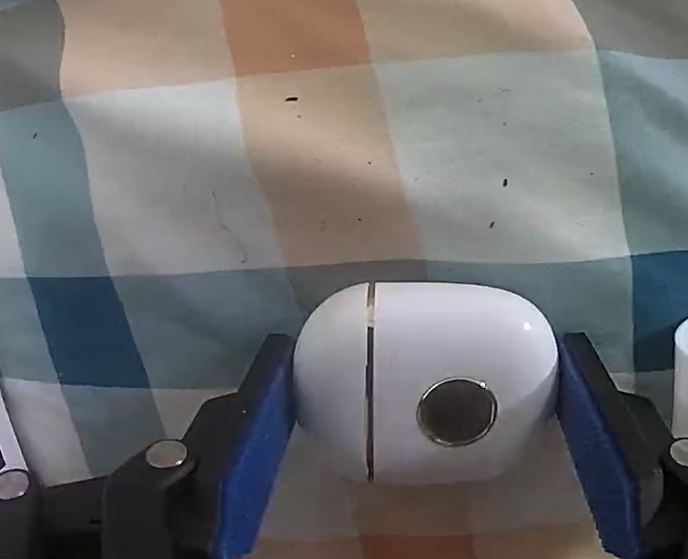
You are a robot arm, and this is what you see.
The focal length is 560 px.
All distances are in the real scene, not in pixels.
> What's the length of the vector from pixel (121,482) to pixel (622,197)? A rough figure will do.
12 cm
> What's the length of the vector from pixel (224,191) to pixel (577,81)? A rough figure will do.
9 cm
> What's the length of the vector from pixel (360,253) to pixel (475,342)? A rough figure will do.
4 cm
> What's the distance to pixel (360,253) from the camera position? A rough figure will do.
13 cm
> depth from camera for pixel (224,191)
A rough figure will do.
13 cm
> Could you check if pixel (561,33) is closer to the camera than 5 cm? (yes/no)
no
